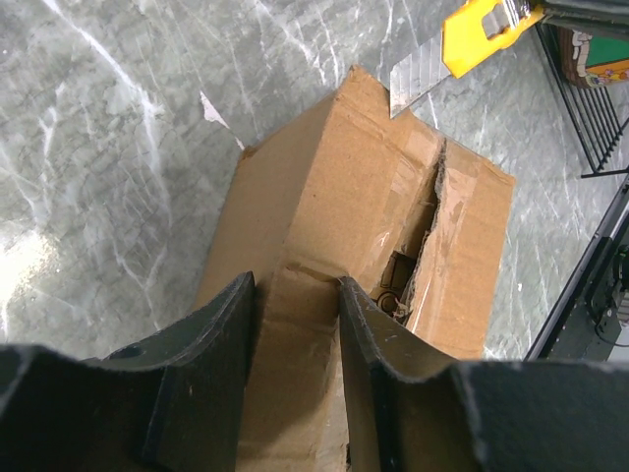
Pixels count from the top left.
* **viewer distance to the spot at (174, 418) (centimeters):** 6.2
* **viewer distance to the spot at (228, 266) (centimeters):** 19.6
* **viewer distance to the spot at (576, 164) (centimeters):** 50.8
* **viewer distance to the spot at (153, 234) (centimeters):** 24.1
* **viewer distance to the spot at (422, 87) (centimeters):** 15.5
